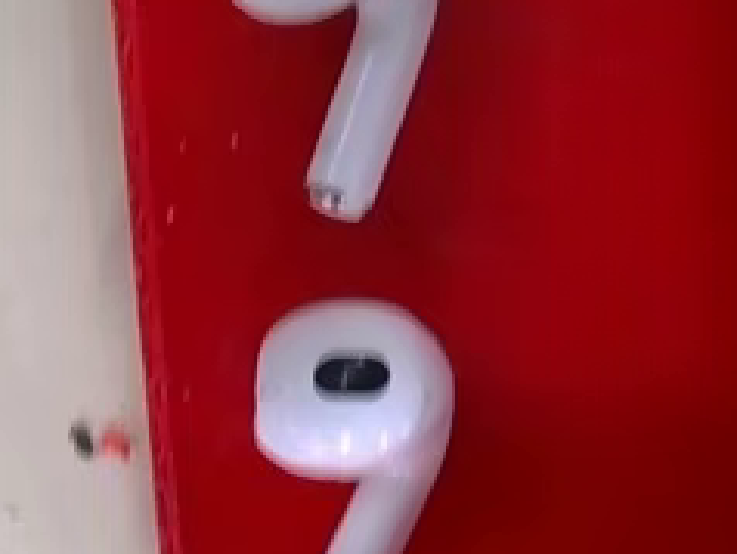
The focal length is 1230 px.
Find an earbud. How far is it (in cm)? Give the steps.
Position in the image: (357, 388)
Endpoints: (277, 467), (441, 467)
Size in the image = 441 − 277 = 164 px
Physical size ≈ 1.6 cm
Distance = focal length × physical size / size in the image = 1230 × 1.6 / 164 = 12.0 cm
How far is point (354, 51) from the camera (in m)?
0.117
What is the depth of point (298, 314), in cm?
12.1
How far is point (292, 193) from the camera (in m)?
0.124
